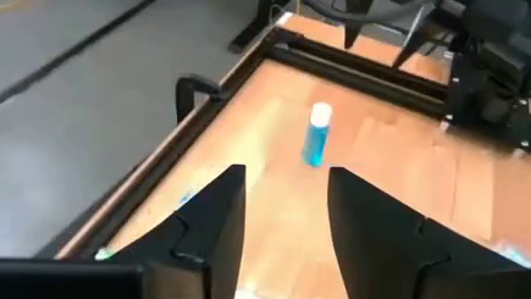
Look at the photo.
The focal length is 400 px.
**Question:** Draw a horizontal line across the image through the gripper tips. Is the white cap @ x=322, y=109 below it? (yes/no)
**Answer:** No.

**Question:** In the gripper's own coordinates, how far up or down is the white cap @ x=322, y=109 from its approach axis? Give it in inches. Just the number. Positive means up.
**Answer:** -4.0

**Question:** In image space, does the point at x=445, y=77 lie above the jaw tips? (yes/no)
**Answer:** Yes.

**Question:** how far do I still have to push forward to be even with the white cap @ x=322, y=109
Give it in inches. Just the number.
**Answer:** 13.9

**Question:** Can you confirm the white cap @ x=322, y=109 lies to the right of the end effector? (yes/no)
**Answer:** Yes.

